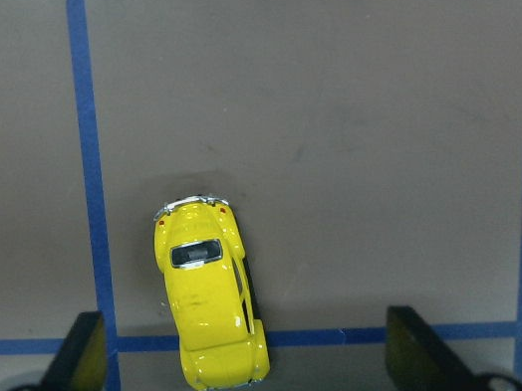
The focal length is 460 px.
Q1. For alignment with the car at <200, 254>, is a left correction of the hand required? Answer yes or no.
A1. Yes

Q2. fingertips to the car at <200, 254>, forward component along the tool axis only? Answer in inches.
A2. 2.8 inches

